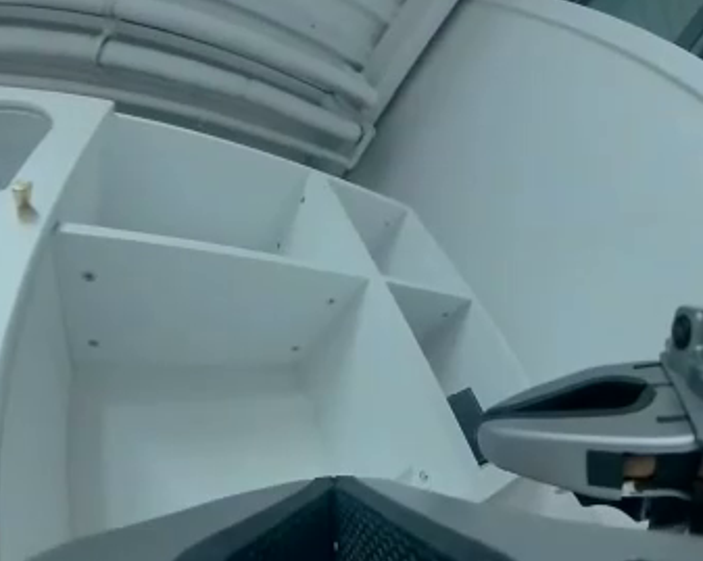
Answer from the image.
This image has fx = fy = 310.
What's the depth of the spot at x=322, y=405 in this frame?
502 mm
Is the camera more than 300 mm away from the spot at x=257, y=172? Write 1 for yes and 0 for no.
1
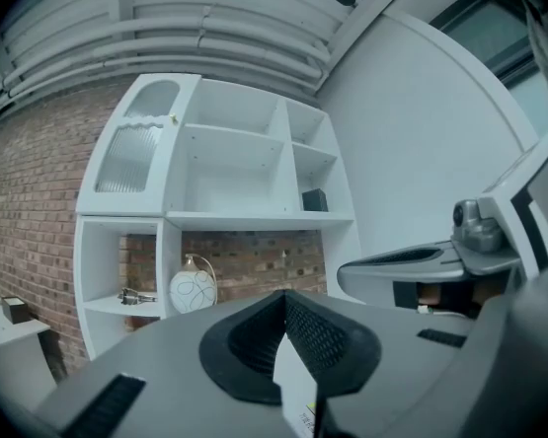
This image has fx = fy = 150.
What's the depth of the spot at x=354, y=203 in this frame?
964 mm
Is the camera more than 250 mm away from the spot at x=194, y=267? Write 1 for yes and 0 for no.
1
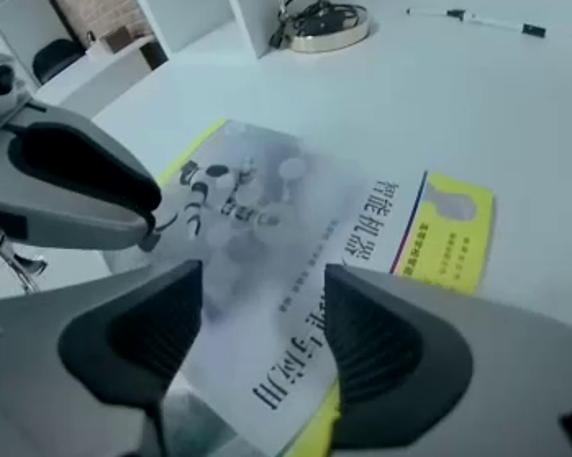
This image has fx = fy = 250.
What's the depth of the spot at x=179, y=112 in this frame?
303 mm
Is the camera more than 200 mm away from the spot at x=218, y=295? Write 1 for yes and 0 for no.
0
